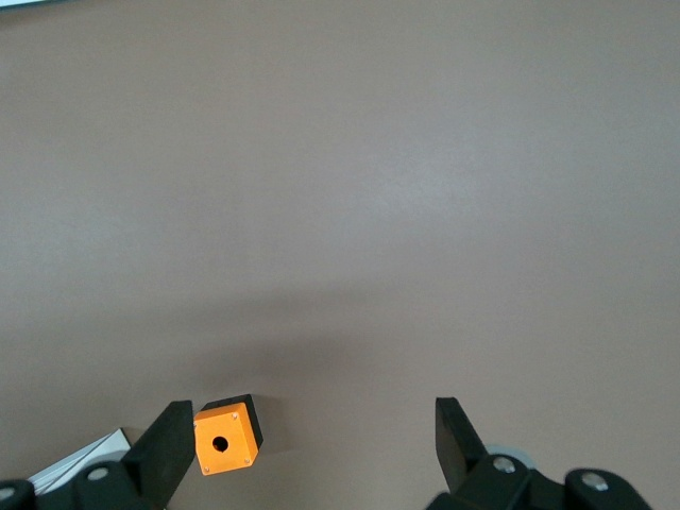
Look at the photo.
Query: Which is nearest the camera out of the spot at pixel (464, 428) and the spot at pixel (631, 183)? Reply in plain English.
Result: The spot at pixel (464, 428) sits closer.
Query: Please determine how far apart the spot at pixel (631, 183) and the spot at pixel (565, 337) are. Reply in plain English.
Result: Around 9.0 inches.
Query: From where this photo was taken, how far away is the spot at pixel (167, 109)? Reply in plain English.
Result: The spot at pixel (167, 109) sits about 23.0 inches away.
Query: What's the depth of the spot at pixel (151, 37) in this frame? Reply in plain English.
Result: That's 22.8 inches.
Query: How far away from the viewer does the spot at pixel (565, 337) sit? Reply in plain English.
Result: It's roughly 22.6 inches from the lens.
